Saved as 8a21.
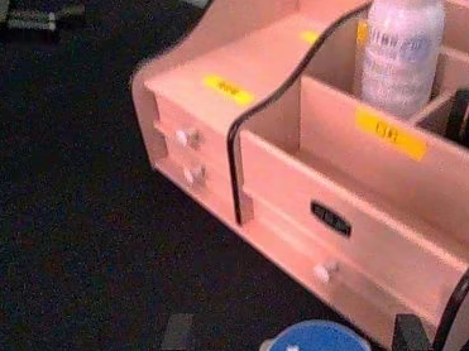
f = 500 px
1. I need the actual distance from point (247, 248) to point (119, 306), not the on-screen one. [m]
0.095m
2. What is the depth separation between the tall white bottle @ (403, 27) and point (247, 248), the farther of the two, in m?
0.094m
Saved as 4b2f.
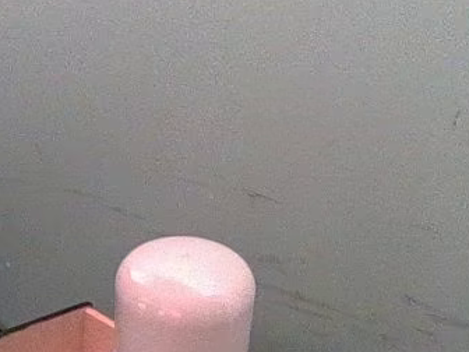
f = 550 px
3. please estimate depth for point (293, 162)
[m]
0.352m
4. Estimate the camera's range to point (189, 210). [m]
0.401m
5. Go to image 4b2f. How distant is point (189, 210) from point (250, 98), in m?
0.094m
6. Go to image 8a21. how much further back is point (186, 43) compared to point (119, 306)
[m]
0.062m
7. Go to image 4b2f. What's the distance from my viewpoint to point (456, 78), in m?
0.298m
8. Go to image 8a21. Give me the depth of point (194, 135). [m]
0.367m
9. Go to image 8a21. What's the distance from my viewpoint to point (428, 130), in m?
0.307m
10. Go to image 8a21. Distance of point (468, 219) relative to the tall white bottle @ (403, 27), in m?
0.116m
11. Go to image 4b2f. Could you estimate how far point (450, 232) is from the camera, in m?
0.310m
